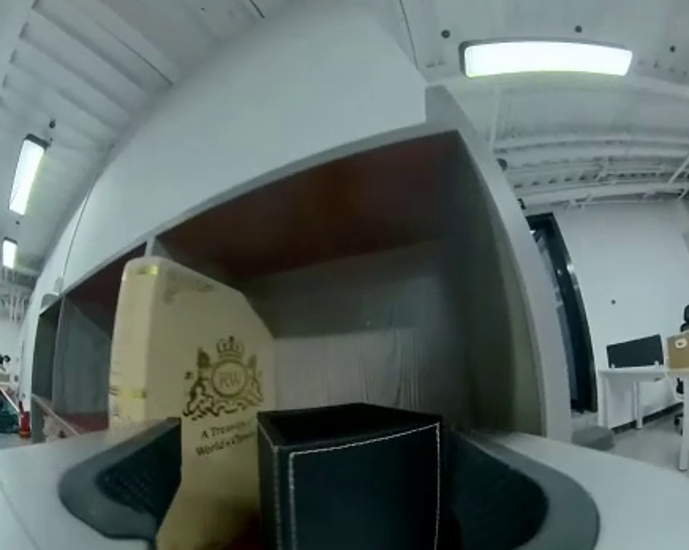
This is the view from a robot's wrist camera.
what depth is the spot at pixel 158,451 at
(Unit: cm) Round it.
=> That's 5 cm.
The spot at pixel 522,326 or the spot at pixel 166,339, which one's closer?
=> The spot at pixel 522,326 is nearer the lens.
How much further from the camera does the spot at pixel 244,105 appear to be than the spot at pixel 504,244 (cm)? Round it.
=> 40 cm, approximately.
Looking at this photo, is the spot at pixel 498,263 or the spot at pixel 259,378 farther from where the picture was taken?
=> Looks like the spot at pixel 259,378.
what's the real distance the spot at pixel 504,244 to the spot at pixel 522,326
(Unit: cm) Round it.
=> About 4 cm apart.
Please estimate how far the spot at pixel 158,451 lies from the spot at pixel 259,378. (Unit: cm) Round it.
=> Around 16 cm.
